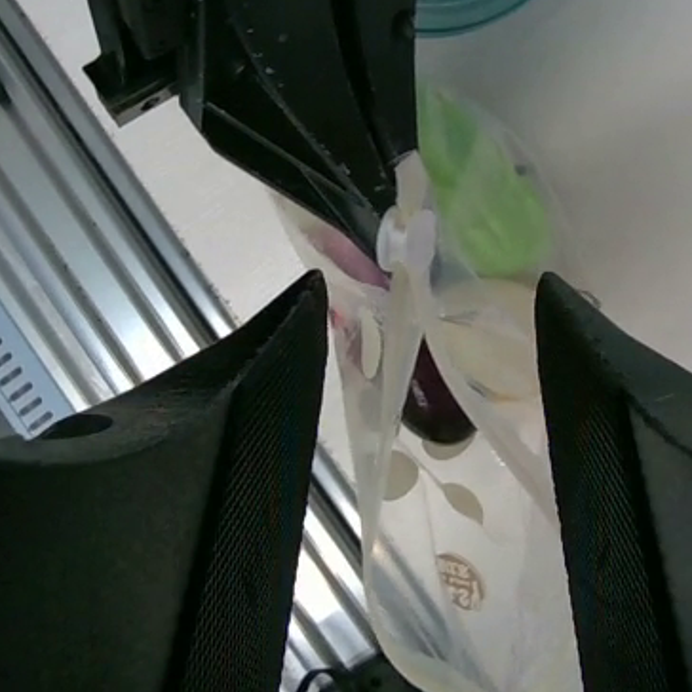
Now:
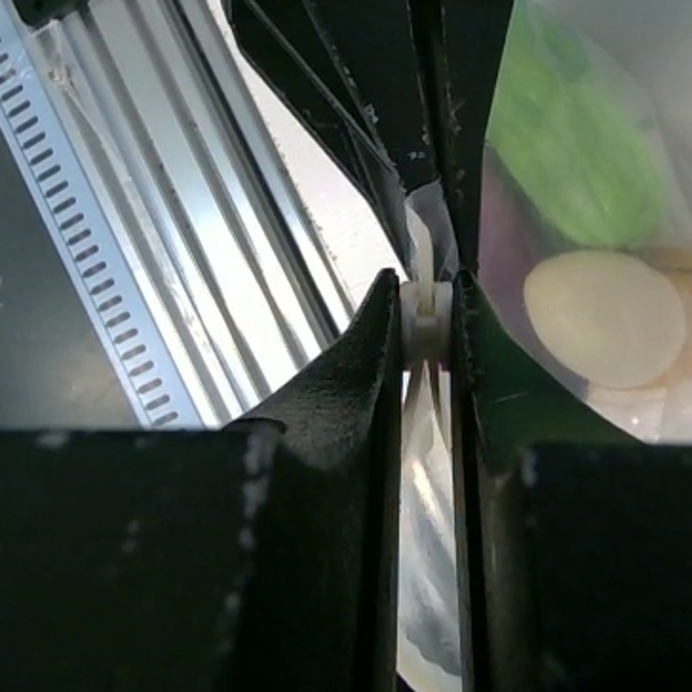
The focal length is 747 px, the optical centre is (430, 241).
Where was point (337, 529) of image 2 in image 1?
on the gripper
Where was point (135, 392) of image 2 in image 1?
hidden
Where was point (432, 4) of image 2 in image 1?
moved
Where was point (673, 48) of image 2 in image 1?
[514, 101]
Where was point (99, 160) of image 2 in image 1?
[3, 270]
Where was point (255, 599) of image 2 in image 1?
on the gripper
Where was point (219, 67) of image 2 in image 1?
[112, 168]
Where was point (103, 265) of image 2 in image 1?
[19, 370]
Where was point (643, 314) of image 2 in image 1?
[518, 328]
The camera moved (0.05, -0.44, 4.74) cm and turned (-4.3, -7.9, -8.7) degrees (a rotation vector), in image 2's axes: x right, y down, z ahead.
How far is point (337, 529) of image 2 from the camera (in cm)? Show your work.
Same point in image 1: it moves with the camera, so can't triangulate
Estimated depth ≈ 4.7 cm
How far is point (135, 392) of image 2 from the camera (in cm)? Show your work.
Same point in image 1: hidden, so can't triangulate
Estimated depth ≈ 46.2 cm
